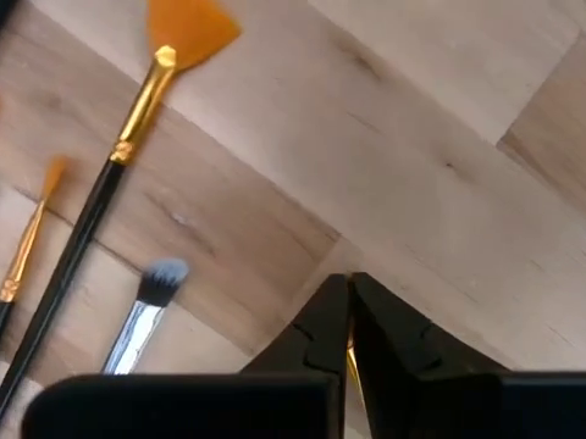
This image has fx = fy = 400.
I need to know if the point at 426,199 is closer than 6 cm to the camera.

No.

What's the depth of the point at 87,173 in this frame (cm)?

I'd say 10.1 cm.

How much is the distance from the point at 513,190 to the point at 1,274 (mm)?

Roughly 132 mm in a straight line.

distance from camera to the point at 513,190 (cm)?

Looks like 9.4 cm.

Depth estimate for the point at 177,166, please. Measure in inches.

About 3.9 in.

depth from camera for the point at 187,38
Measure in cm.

Approximately 9.5 cm.

